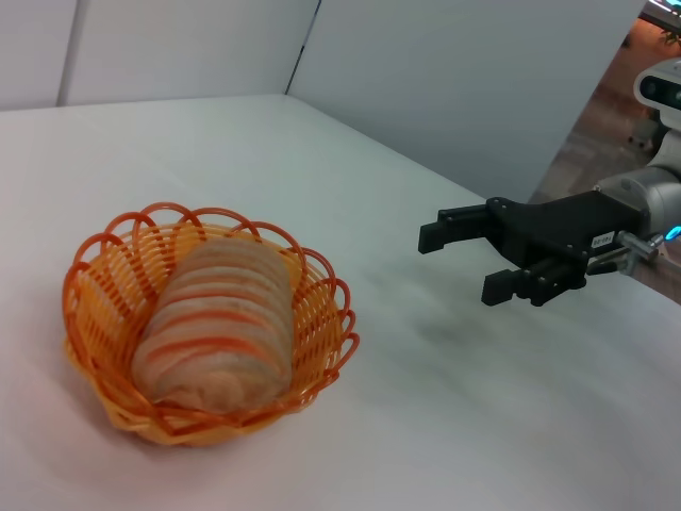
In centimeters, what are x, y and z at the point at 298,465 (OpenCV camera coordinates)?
(-1.7, 9.8, 30.7)

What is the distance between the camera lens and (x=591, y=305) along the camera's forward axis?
2.150 ft

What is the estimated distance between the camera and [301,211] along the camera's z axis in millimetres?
571

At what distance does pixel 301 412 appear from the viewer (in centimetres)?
34.1

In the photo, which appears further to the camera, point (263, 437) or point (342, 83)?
point (342, 83)

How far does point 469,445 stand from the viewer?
0.37 metres

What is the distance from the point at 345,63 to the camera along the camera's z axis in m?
0.89

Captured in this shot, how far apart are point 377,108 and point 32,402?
701 mm

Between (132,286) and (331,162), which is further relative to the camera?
(331,162)

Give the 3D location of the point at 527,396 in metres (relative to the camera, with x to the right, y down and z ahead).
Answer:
(0.133, 0.095, 0.448)

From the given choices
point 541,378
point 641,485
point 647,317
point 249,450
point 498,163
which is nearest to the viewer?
point 249,450

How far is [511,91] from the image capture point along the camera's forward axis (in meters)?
0.84

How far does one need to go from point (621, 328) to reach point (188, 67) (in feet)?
1.67

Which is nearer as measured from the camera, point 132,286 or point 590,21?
point 132,286

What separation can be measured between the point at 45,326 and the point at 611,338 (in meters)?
0.48

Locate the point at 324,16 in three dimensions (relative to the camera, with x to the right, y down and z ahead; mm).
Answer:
(-13, -326, 876)

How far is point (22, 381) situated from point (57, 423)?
2.8cm

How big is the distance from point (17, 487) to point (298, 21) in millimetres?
715

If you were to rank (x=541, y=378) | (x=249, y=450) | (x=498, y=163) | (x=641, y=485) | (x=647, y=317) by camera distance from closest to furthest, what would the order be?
1. (x=249, y=450)
2. (x=641, y=485)
3. (x=541, y=378)
4. (x=647, y=317)
5. (x=498, y=163)

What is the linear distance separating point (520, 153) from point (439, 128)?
0.11m

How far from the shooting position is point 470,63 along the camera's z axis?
2.753ft

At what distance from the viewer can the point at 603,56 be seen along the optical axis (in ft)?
2.61

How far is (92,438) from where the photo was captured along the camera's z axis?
27.5 cm
